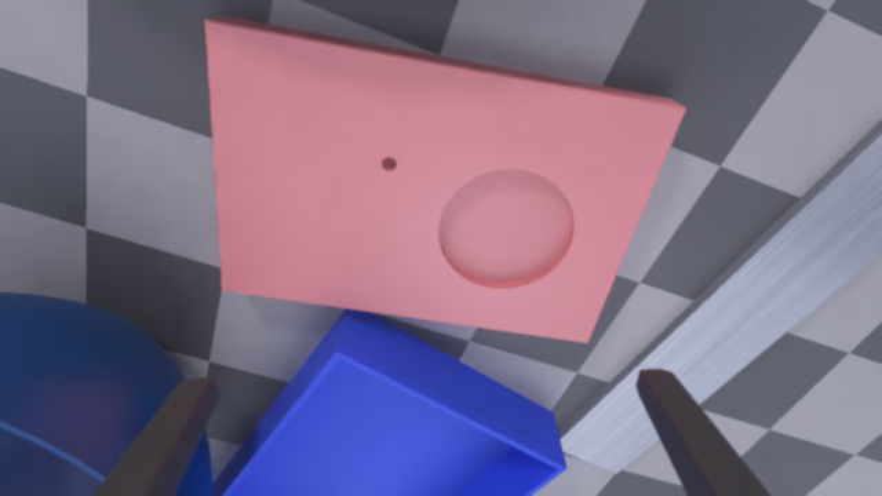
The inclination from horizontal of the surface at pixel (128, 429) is 81°.
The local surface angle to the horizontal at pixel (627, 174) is 0°.
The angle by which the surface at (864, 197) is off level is 0°.
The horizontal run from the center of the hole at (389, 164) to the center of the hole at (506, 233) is 4 centimeters.
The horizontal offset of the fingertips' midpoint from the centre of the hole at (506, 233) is 2 centimeters.
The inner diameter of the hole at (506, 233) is 4 centimeters.
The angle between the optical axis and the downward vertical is 30°.
